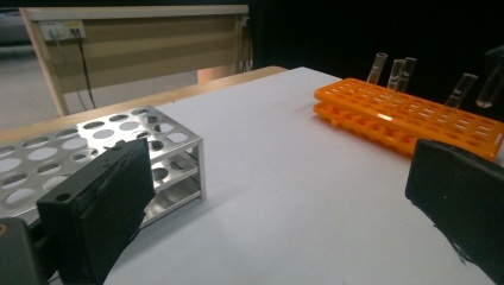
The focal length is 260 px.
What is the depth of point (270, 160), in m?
0.339
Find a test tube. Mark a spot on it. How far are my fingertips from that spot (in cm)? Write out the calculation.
Where the fingertips would meet: pixel (274, 146), depth: about 11.2 cm
Test tube: pixel (467, 80), depth: about 35.4 cm
Forward = object depth - fingertip depth = 35.4 - 11.2 = 24.2 cm
Right of the fingertips: about 28.9 cm
Down from the fingertips: about -8.8 cm
Straight-line distance = sqrt(forward^2 + right^2 + down^2) = sqrt(24.2^2 + 28.9^2 + (-8.8)^2) = 38.7 cm
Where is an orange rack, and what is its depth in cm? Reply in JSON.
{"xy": [391, 116], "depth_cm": 35.8}
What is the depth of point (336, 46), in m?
1.290
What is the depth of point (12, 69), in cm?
265.9
